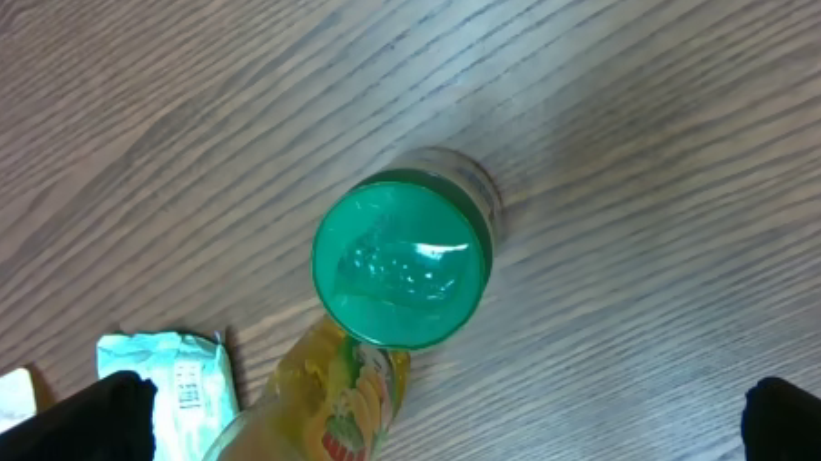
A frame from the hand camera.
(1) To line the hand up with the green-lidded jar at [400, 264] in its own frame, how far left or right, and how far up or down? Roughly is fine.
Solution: Left: 2 centimetres, down: 4 centimetres.
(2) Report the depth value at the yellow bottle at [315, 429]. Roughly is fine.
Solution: 23 centimetres.
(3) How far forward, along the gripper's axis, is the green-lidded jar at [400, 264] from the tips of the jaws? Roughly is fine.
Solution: 11 centimetres.
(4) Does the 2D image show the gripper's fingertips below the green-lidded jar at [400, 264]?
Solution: Yes.
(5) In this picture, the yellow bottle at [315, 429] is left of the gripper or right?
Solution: Left.
